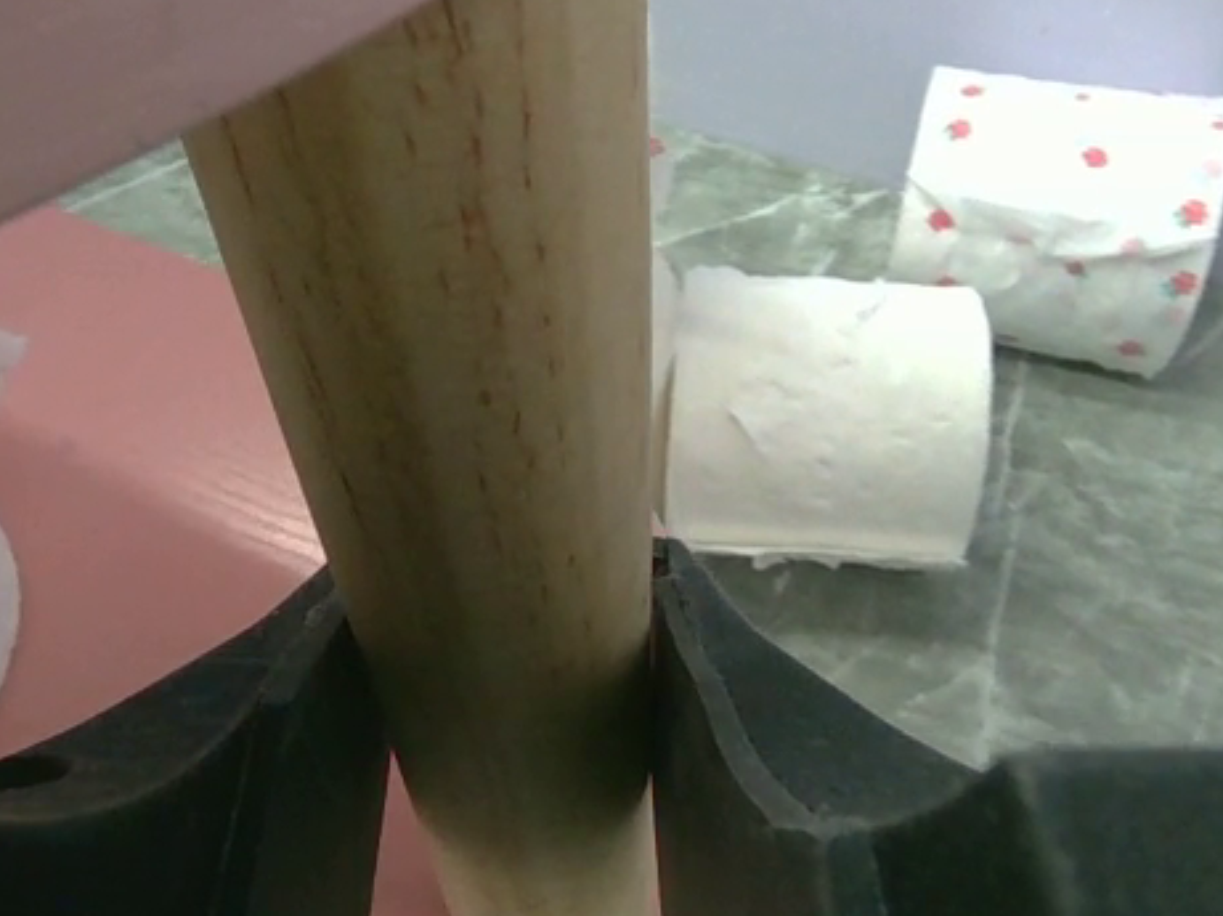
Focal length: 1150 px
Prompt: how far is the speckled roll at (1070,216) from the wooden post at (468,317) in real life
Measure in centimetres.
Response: 42.0

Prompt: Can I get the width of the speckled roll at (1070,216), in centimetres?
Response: 11.5

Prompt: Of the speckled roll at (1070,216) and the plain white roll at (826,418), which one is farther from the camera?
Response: speckled roll

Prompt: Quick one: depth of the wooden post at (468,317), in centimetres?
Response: 7.3

